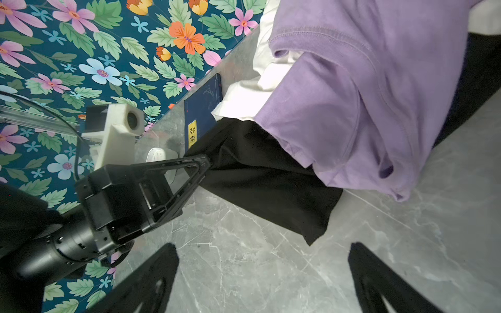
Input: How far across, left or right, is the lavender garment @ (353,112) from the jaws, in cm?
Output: Right: 9.0 centimeters.
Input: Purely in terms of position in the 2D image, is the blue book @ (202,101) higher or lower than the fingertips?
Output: Higher.
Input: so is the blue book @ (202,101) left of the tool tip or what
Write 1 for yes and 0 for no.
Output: 1
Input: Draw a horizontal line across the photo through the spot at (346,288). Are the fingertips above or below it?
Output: Above.
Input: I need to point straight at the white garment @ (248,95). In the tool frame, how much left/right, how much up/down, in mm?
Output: Left: 14 millimeters, up: 50 millimeters.
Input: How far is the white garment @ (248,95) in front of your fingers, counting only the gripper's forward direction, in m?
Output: Approximately 0.152 meters.
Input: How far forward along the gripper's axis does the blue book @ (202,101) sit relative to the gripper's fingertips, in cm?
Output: Approximately 37.3 centimeters.
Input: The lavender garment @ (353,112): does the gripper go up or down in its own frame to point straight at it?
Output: Up.
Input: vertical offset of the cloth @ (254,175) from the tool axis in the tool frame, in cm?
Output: Down: 4.9 centimeters.
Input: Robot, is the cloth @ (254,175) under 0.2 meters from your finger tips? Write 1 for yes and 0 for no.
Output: 1
